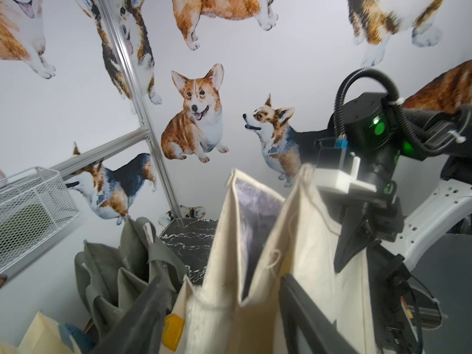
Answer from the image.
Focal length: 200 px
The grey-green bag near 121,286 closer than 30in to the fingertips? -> yes
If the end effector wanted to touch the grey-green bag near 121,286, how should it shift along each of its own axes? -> left: 6.6in, down: 8.4in, forward: 5.8in
